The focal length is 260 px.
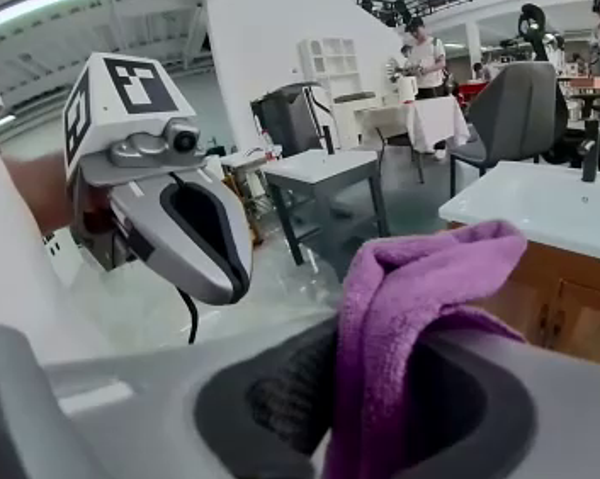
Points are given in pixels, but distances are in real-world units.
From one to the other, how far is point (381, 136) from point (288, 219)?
1242 millimetres

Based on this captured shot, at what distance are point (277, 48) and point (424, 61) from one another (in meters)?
2.11

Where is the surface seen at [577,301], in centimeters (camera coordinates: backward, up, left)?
(-36.1, -17.7, -57.6)

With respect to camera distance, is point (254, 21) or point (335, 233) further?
point (254, 21)

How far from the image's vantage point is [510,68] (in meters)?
0.59

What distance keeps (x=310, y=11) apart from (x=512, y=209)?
4.47 meters

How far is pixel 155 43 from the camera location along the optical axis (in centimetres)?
367.7

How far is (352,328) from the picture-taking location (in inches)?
3.47

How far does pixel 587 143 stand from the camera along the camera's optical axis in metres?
0.36

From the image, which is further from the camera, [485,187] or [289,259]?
[289,259]

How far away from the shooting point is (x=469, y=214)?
0.52 m

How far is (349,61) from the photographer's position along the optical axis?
12.508ft

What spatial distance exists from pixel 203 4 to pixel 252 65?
1.05 metres

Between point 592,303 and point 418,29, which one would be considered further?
point 418,29

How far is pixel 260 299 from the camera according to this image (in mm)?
1875

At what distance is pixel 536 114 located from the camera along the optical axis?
0.68 meters

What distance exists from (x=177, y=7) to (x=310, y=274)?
3.55 m

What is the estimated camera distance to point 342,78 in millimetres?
3827

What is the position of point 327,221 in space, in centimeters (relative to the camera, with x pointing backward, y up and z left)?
(-126.4, 8.6, -13.1)

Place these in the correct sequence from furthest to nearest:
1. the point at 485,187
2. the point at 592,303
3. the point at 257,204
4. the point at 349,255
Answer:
the point at 257,204, the point at 349,255, the point at 485,187, the point at 592,303

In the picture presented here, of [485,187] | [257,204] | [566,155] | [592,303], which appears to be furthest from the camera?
[257,204]

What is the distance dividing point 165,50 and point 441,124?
5037 millimetres

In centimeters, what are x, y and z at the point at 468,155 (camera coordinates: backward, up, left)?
(-100.8, 38.8, -80.2)
